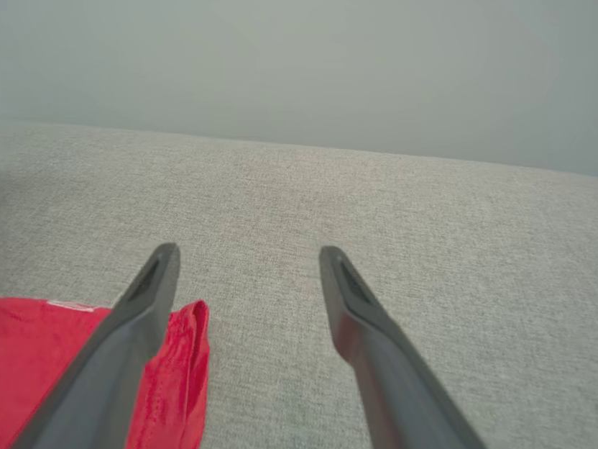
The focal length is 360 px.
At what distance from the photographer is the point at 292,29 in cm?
44.9

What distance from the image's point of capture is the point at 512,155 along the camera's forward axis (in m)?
0.517

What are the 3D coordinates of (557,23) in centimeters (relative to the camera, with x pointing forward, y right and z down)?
(41.3, 27.2, -21.4)

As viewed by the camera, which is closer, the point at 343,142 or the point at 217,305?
the point at 217,305

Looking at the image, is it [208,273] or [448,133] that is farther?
[448,133]

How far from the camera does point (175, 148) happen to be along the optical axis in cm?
32.1

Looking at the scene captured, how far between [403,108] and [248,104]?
0.214 m

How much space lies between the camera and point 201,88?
1.693 feet

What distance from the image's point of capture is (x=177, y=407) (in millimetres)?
137

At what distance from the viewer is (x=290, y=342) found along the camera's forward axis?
172 mm

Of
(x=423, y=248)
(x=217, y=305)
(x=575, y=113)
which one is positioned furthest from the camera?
(x=575, y=113)

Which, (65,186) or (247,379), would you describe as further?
(65,186)

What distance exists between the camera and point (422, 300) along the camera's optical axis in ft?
0.661

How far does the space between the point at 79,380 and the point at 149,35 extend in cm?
54.2

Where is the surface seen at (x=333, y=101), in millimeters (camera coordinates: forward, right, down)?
(502, 46, -169)

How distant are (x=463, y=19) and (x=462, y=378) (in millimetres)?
403

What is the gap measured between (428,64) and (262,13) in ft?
0.700

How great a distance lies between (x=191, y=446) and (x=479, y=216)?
232 millimetres

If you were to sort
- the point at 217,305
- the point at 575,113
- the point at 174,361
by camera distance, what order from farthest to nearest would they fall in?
the point at 575,113
the point at 217,305
the point at 174,361

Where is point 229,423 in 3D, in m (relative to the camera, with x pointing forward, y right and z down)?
(0.142, -0.028, 0.082)

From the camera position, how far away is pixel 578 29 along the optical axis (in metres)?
0.414

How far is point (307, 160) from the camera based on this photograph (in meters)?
0.323

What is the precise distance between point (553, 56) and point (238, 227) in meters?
0.425
